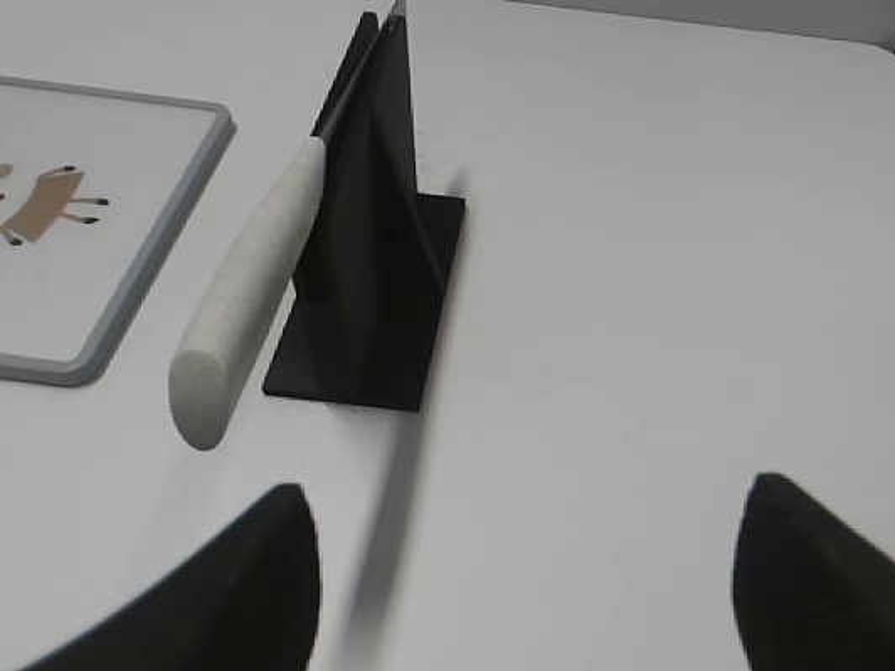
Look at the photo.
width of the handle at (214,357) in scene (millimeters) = 21
